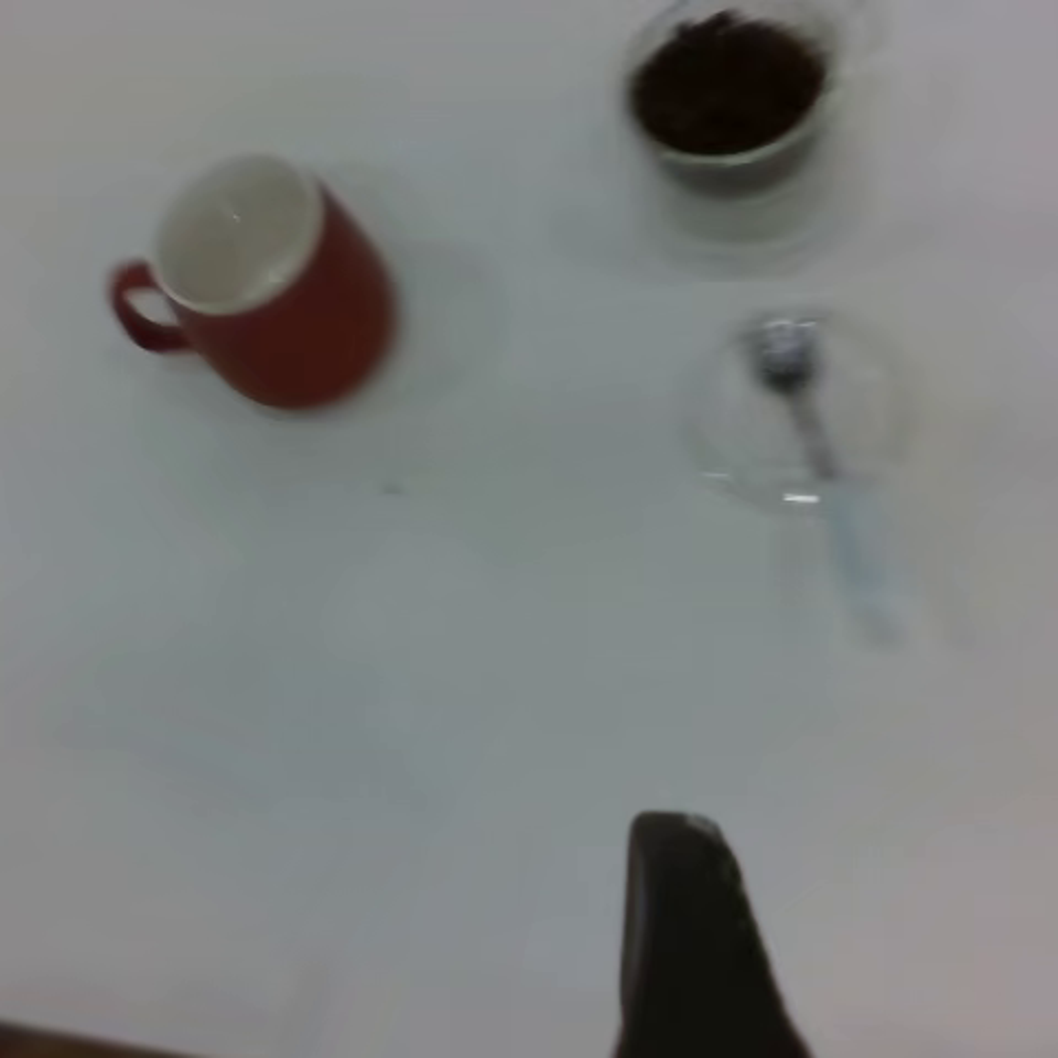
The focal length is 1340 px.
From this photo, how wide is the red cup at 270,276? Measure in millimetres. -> The red cup at 270,276: about 110 millimetres.
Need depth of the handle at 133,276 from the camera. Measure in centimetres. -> 61.3 centimetres or so.
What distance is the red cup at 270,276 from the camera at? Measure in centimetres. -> Close to 53.7 centimetres.
